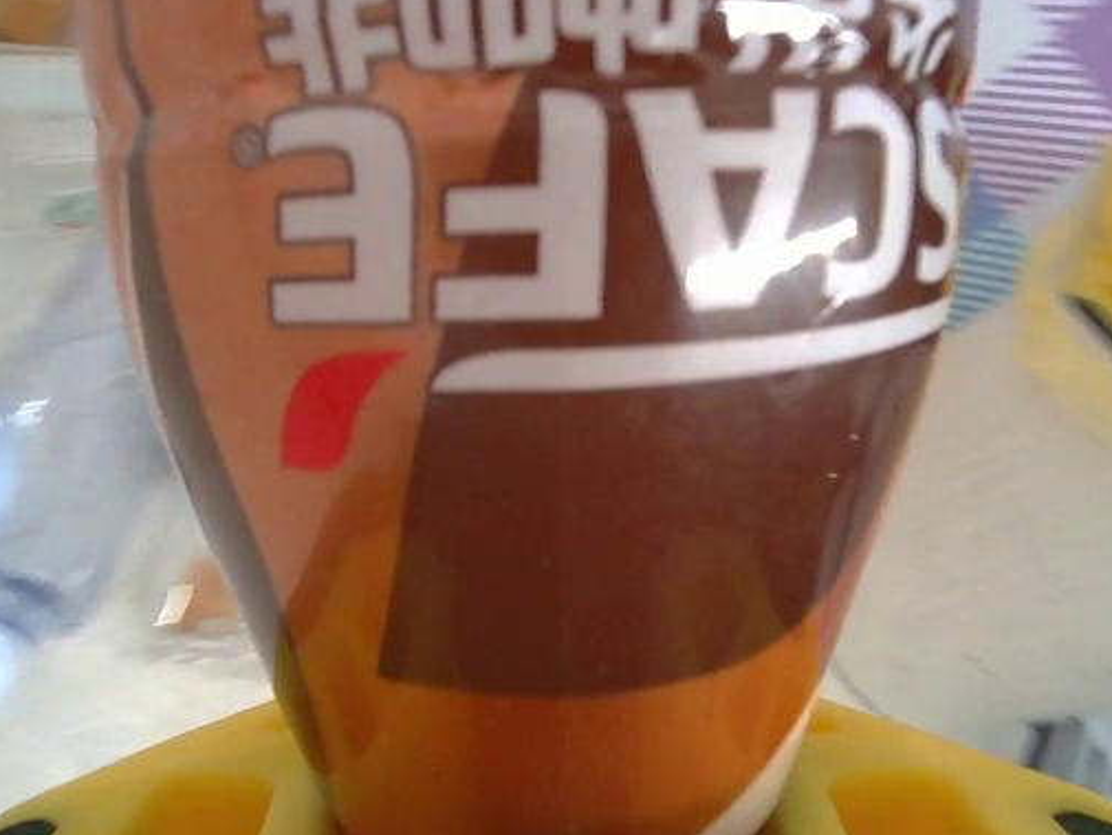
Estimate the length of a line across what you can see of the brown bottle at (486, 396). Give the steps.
Physical size ≈ 5.3 cm
Endpoints: (155, 396), (919, 396)
Size in the image = 919 − 155 = 764 px
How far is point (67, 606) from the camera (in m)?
0.28
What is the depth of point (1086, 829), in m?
0.06
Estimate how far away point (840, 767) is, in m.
0.07
